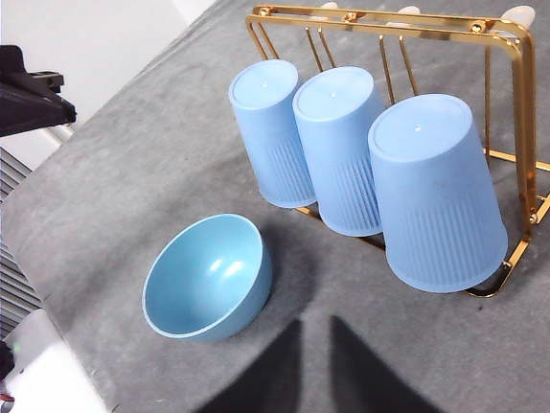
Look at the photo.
Operator: How wide must the gripper open to fit around the bowl (cm)?
Robot: approximately 11.7 cm
